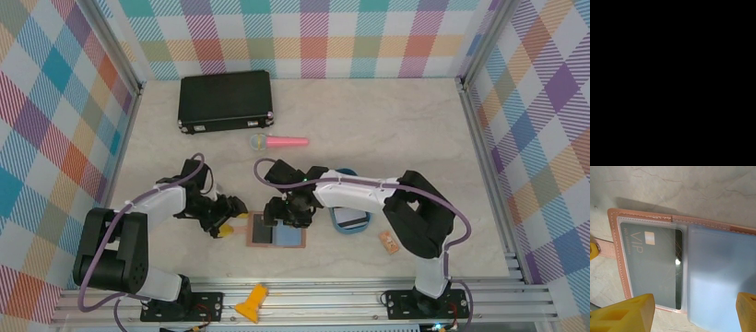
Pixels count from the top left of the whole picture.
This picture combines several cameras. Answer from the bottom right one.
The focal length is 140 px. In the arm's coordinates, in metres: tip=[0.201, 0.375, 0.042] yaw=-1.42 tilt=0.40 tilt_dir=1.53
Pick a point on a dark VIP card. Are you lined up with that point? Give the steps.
Dark VIP card: pixel (654, 264)
Going straight down, the gripper lands at: (703, 286)
Gap right in the image ≈ -0.044 m
Gap up in the image ≈ 0.011 m
Image right, in the arm's axes = (cos(yaw), sin(yaw)) = (cos(-1.42), sin(-1.42)) = (0.150, -0.989)
Image up, in the arm's axes = (-sin(yaw), cos(yaw)) = (0.989, 0.150)
Move = gap right · image right + gap up · image up = -0.044 · (0.150, -0.989) + 0.011 · (0.989, 0.150) = (0.004, 0.045) m
New position = tip + move = (0.201, 0.375) + (0.004, 0.045) = (0.205, 0.420) m
Distance to move = √(0.004² + 0.045²) = 0.045 m
Lined up (within 0.02 m)? 0.045 ≥ 0.02, so no
